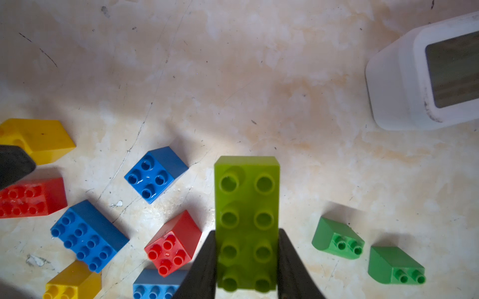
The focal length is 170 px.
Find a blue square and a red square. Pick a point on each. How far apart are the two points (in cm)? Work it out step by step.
Blue square: at (153, 175), depth ~ 14.3 cm
Red square: at (170, 249), depth ~ 14.6 cm
Gap in the image plane ~ 6.3 cm
Depth gap = 14.6 - 14.3 = 0.3 cm
Total distance = sqrt(gap in the image plane**2 + depth gap**2) = sqrt(6.3**2 + 0.3**2) = 6.3 cm
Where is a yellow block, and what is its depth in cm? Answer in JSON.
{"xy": [77, 283], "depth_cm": 16.8}
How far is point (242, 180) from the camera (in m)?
0.077
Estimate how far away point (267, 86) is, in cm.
17.2
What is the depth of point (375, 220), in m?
0.186
